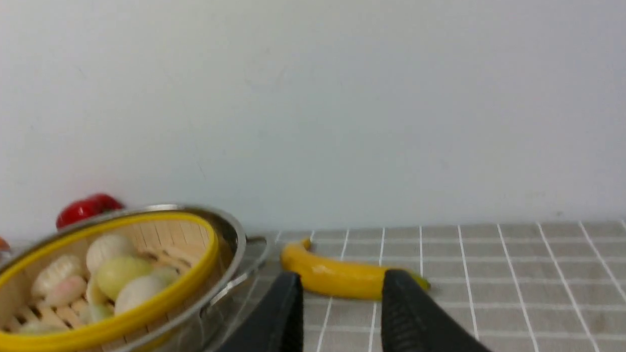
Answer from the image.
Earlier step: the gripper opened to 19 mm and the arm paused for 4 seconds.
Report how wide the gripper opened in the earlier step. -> The gripper opened to 19 mm.
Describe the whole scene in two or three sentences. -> A dark two-fingered gripper reaches over a grey tiled counter toward a yellow, banana-like object. On the left is a round metal container with a yellow-rimmed basket holding pale, vegetable-like items, and something shiny and red sits behind it. A plain pale wall fills the background.
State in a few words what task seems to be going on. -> Reaching for the yellow object
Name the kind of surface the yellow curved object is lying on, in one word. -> Tiles
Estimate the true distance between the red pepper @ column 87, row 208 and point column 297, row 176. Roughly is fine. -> They're about 29 centimeters apart.
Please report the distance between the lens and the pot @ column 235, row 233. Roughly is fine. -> Approximately 51 centimeters.
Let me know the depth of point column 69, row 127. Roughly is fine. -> I'd estimate 64 centimeters.
